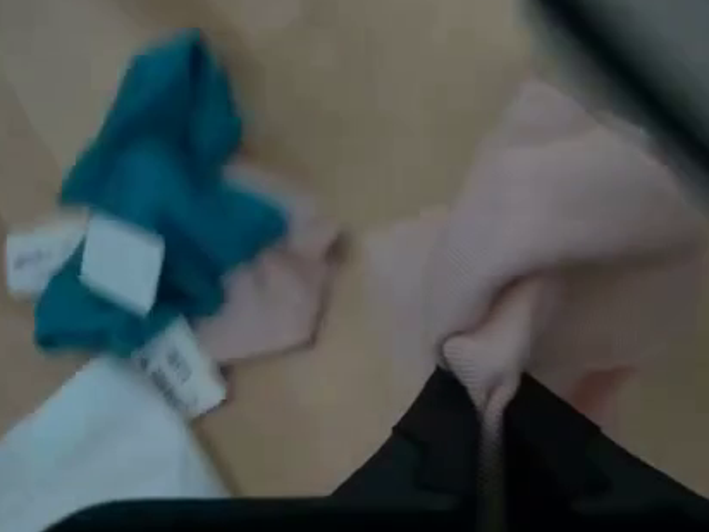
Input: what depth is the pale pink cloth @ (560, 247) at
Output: about 0.090 m
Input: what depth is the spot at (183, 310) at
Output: about 0.291 m
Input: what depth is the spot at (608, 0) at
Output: about 0.201 m
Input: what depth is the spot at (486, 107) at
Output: about 0.316 m
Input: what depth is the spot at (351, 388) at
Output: about 0.281 m
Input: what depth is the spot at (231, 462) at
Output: about 0.283 m
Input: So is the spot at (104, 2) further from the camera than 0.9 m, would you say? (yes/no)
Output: no
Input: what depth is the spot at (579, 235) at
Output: about 0.091 m
